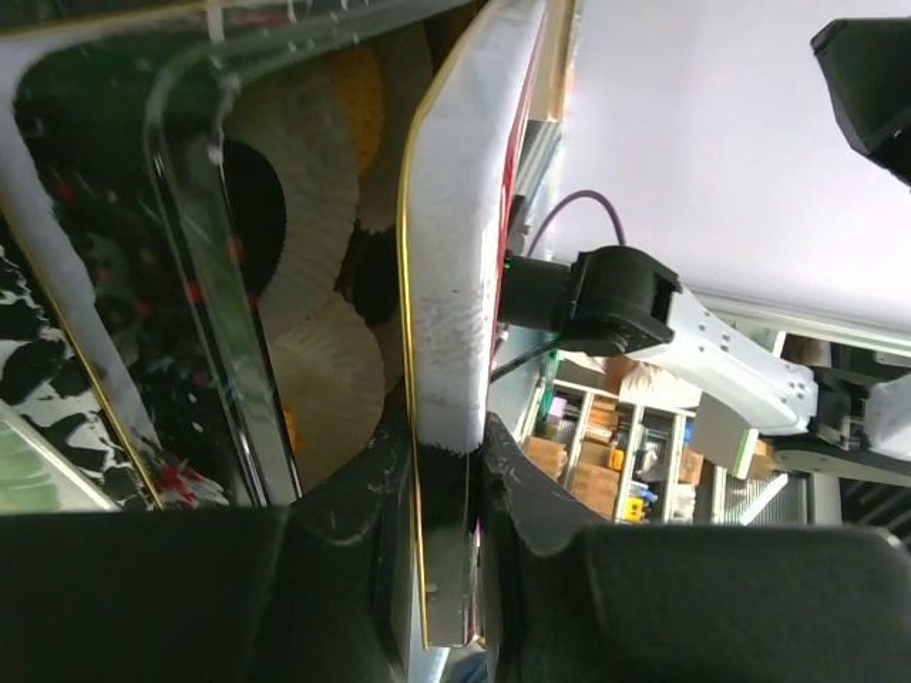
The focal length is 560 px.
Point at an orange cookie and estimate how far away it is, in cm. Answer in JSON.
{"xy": [359, 87], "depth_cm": 19.1}
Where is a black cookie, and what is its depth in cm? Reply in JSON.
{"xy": [256, 201], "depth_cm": 15.3}
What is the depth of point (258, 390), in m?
0.116
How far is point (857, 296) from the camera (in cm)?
75.0
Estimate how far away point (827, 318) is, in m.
0.791
